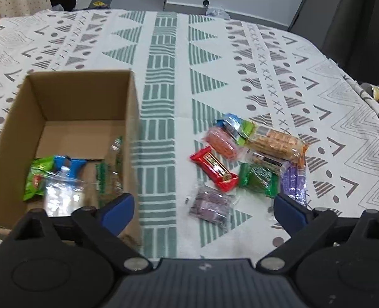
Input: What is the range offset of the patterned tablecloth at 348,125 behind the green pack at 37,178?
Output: 163 mm.
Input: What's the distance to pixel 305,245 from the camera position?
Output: 68 mm.
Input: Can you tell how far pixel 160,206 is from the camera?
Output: 292 mm.
